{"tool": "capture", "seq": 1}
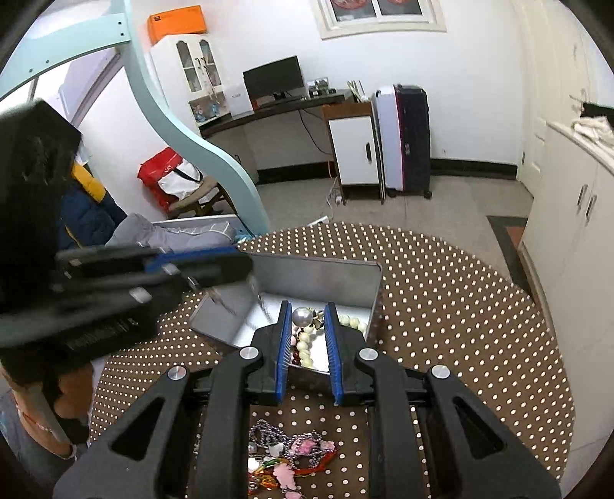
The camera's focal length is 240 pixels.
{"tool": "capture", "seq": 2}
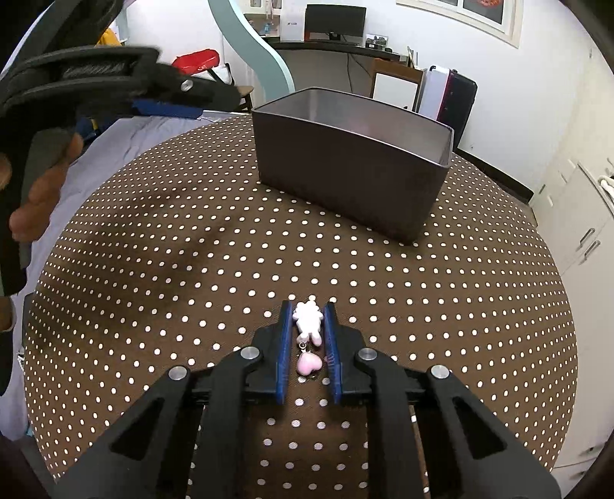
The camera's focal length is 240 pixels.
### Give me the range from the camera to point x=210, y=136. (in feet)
About 0.9 feet.

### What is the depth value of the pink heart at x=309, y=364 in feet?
About 0.3 feet.

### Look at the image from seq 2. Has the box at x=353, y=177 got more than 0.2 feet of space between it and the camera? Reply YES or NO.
YES.

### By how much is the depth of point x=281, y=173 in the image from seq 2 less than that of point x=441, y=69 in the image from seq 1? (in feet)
3.3 feet.

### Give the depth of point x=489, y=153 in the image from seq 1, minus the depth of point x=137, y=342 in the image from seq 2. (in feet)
4.5 feet.

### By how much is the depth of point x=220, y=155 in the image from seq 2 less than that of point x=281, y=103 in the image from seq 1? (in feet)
4.2 feet.

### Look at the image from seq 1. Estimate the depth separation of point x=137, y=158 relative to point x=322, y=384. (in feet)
About 3.7 feet.

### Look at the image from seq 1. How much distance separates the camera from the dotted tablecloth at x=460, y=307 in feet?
About 0.6 feet.

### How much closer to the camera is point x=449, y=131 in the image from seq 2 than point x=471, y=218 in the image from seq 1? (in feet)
3.6 feet.

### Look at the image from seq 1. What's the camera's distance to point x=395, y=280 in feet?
About 0.8 feet.

